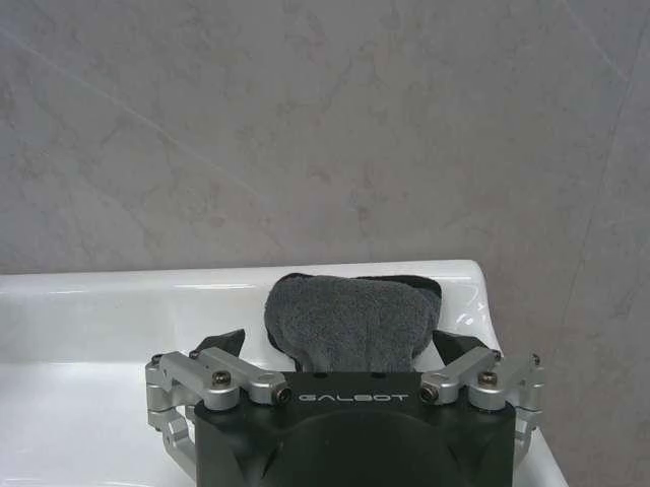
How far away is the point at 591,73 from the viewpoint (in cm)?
23.0

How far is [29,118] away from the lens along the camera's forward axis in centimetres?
24.8

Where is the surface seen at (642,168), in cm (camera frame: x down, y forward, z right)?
(-5.0, 25.5, 20.9)

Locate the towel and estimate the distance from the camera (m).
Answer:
(347, 324), 0.222 m

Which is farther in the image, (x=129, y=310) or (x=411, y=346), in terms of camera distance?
(x=129, y=310)

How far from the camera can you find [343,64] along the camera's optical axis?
230 millimetres

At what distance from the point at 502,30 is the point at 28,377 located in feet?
1.304

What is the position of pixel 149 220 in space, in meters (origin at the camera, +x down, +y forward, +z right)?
(-0.018, 0.280, -0.120)

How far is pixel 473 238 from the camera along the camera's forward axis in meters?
0.282

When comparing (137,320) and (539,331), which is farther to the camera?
(539,331)

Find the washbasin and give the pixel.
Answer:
(123, 288)

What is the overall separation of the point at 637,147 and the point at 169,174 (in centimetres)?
30.2

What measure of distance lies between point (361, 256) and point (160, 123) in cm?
16.1

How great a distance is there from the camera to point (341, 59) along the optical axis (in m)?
0.229

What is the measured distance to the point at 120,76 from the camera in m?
0.236

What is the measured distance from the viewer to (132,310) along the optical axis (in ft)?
0.934

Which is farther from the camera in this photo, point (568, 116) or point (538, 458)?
point (568, 116)

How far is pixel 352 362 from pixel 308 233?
0.104m

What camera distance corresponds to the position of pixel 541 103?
238 millimetres
